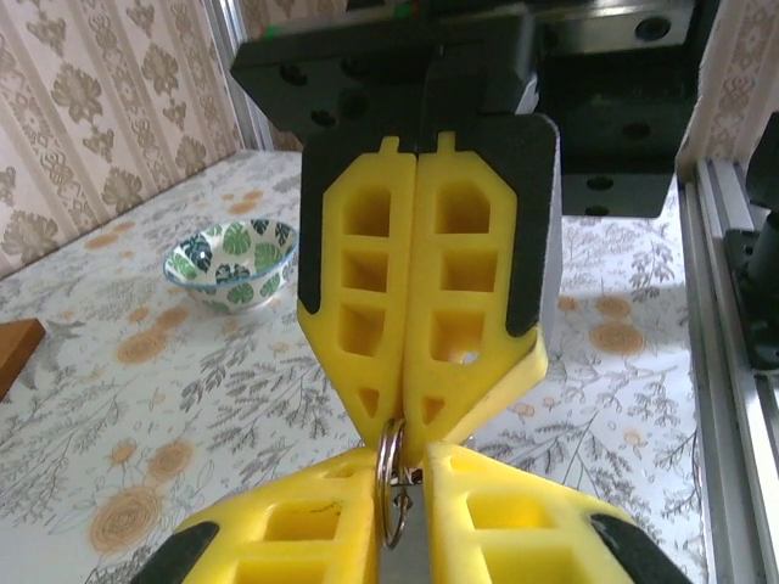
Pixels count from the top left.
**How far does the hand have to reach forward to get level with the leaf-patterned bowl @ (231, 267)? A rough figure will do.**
Something like 38 cm.

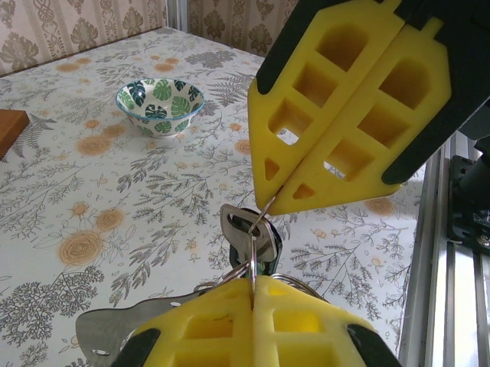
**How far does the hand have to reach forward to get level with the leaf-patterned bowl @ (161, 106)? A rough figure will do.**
Something like 41 cm.

